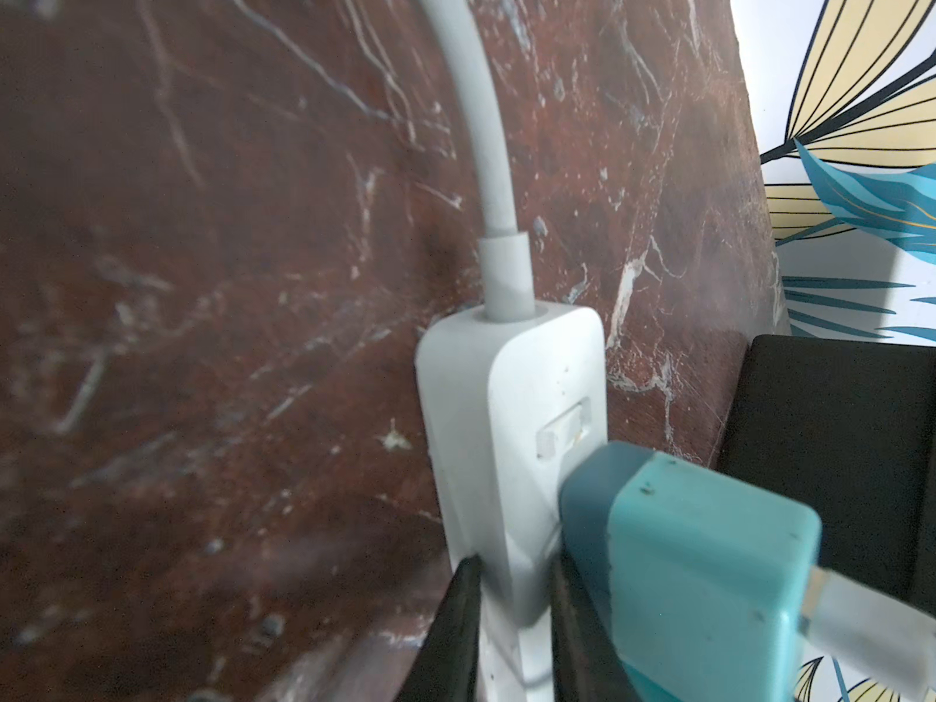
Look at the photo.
depth at the white power strip @ (512, 381): 7.5 cm.
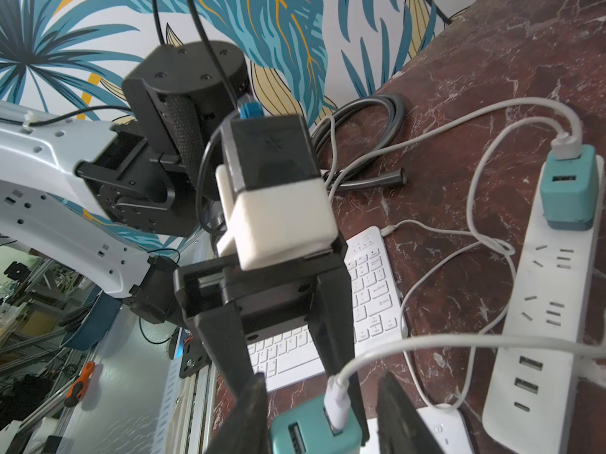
depth at the teal cube-shaped USB charger @ (570, 181): 19.1 cm.
